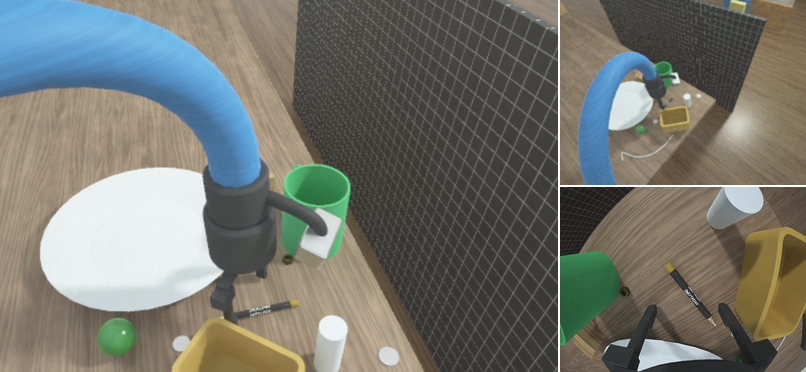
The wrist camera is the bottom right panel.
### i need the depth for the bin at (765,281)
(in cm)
8.6

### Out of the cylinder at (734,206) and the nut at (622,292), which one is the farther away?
nut

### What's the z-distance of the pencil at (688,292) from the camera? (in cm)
13.6

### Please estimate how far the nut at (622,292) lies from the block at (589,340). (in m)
0.121

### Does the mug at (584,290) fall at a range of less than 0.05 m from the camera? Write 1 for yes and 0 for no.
0

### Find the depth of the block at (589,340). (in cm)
14.1

